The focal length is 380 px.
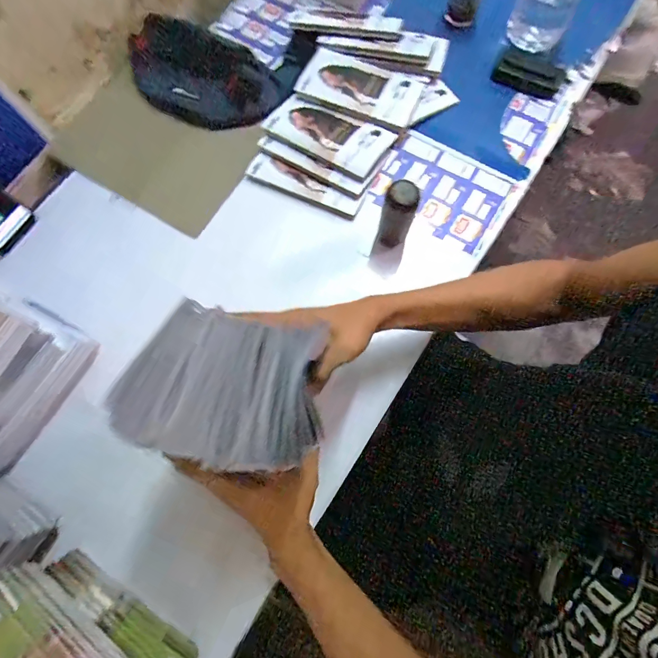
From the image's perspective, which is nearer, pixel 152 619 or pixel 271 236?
pixel 152 619

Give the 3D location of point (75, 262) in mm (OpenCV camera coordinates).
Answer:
(-358, -94, 532)

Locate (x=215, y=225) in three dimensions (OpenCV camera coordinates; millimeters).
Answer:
(-167, -152, 552)

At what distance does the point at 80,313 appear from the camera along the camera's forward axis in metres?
0.511

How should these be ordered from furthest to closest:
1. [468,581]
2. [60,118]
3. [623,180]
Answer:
[623,180], [60,118], [468,581]

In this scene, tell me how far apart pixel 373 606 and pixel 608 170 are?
61.15 inches

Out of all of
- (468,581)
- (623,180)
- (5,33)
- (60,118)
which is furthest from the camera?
(623,180)

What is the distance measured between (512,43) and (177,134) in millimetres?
560

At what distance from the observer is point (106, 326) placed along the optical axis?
0.515 metres

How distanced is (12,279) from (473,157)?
676 millimetres

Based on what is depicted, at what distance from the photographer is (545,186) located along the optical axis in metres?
1.344

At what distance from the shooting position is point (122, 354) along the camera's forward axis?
20.27 inches

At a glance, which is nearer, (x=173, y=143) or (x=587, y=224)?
(x=173, y=143)

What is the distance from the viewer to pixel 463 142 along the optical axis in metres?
0.583

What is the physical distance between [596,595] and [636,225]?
1715mm

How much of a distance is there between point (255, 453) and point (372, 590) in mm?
220

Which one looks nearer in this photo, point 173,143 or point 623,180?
point 173,143

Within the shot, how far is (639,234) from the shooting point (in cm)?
148.5

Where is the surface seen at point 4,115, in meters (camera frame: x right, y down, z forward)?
(-0.447, -0.295, 0.519)

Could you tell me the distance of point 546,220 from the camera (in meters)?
1.386

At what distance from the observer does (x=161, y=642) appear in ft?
1.223

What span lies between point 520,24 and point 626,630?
0.761 meters

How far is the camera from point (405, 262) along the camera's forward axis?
550mm
